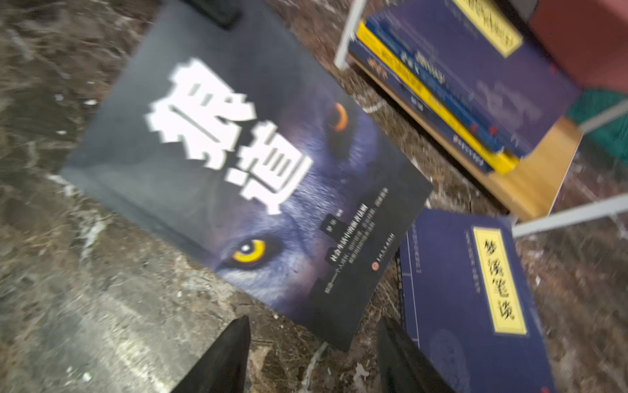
If objects were handed over in order from the top of the image to the bottom, which of the dark book @ (x=230, y=149) or the navy book @ (x=469, y=314) would be handed over first? Answer in JSON. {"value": "the dark book"}
Under the rule 'ignore the dark book @ (x=230, y=149) unless it is the nearer of it and the navy book @ (x=469, y=314) to the lens', is the dark book @ (x=230, y=149) ignored? Answer in JSON. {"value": "no"}
Using a depth slice that isolates whichever of the navy book @ (x=469, y=314) and the dark book @ (x=230, y=149) is nearer, would the slice contain the dark book @ (x=230, y=149)? Answer in JSON. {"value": "yes"}
Going left to right through the image, is the navy book @ (x=469, y=314) the first of the navy book @ (x=469, y=314) and the dark book @ (x=230, y=149) you would count? Answer in JSON. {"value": "no"}
